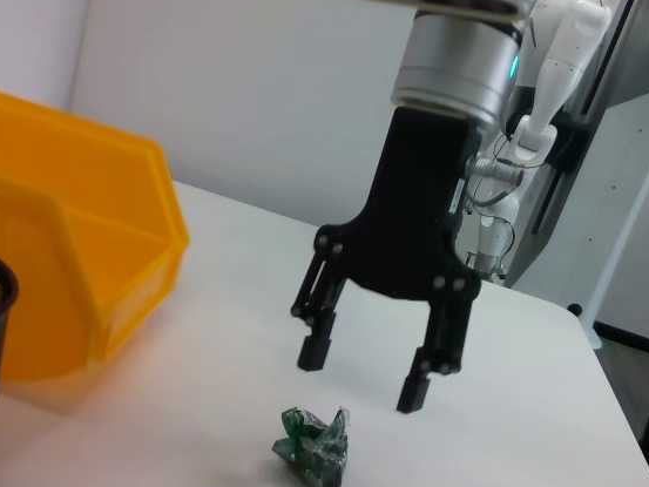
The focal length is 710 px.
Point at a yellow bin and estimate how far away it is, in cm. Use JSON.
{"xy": [65, 258], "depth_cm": 35.6}
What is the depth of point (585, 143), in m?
1.890
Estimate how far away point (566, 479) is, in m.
0.472
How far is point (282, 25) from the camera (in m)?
0.772
